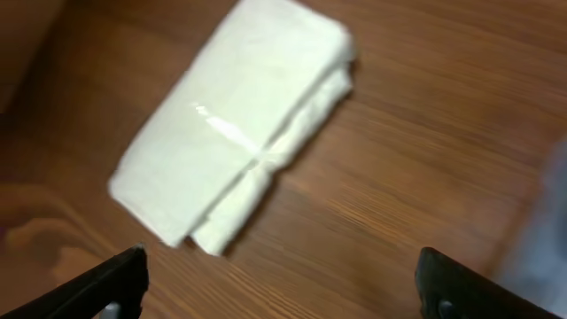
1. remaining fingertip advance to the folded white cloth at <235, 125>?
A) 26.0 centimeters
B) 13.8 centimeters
A
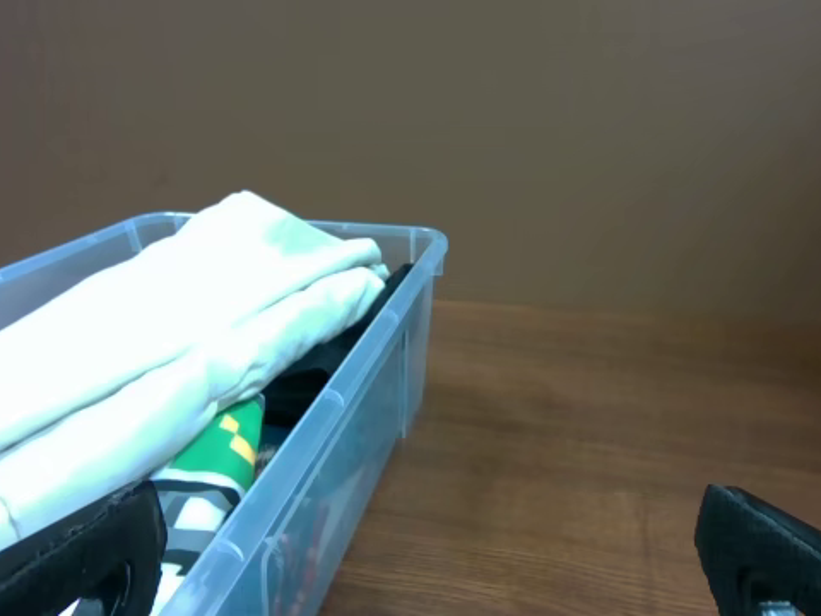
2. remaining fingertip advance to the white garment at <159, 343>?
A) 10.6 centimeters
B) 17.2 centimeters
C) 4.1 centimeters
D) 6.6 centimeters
B
